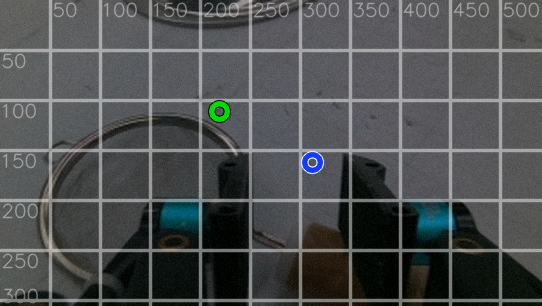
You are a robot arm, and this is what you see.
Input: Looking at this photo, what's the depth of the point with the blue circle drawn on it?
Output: Roughly 141 millimeters.
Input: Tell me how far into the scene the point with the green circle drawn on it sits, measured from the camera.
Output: Roughly 159 millimeters.
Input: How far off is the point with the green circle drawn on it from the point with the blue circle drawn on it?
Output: Roughly 47 millimeters.
